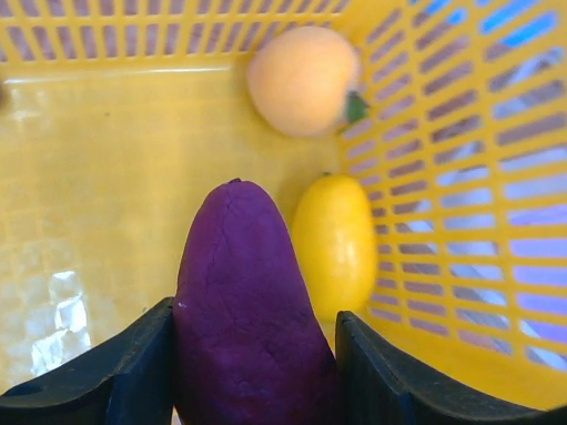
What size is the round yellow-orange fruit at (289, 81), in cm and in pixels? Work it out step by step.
Real span ≈ 8.3 cm
Opposite edges: (247, 81), (356, 81)
Apparent span = 356 - 247 = 109 px
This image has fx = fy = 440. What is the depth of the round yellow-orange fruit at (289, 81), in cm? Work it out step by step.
Depth = focal length · real span / apparent span = 440 · 8.3 / 109 = 33.5 cm
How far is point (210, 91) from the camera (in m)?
0.359
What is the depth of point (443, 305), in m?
0.306
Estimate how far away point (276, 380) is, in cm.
11.4
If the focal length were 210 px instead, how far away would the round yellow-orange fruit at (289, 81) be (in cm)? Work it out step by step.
Depth = focal length · real span / apparent span = 210 · 8.3 / 109 = 16.0 cm
